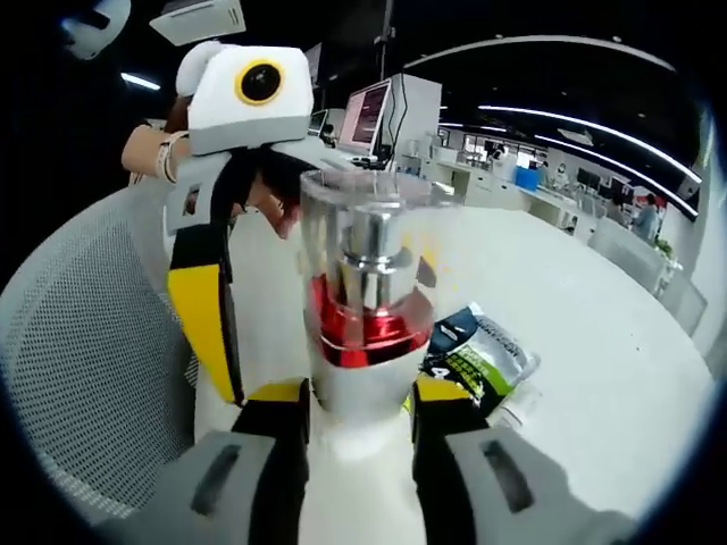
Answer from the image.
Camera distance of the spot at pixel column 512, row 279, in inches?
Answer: The spot at pixel column 512, row 279 sits about 13.7 inches away.
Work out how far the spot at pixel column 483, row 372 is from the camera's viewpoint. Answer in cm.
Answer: The spot at pixel column 483, row 372 sits about 18.7 centimeters away.
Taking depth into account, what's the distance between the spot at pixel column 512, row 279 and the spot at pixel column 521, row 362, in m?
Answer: Close to 0.197 meters.
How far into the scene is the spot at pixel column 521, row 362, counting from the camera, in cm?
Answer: Approximately 19.4 centimeters.
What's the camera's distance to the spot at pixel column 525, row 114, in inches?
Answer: Around 135.2 inches.
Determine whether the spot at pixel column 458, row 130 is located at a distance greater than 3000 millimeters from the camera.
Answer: Yes.
